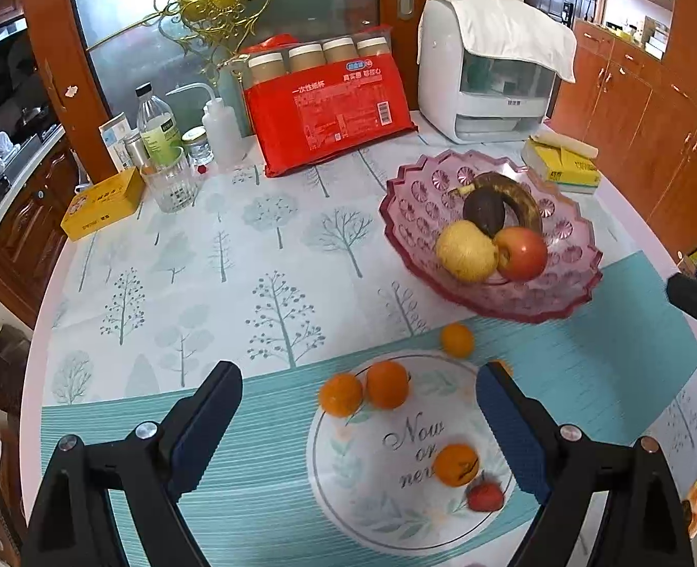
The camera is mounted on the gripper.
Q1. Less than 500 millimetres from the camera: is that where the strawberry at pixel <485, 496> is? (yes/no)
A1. yes

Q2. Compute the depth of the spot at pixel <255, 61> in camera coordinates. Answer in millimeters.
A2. The camera is 376 millimetres from the spot at pixel <255, 61>.

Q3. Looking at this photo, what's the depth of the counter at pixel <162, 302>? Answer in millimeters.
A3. Approximately 363 millimetres.

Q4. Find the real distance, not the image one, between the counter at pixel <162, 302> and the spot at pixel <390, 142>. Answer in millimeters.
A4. It comes to 469 millimetres.

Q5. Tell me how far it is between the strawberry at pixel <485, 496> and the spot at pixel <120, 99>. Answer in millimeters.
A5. That's roughly 860 millimetres.

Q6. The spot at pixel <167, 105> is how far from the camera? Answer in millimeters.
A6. Roughly 453 millimetres from the viewpoint.

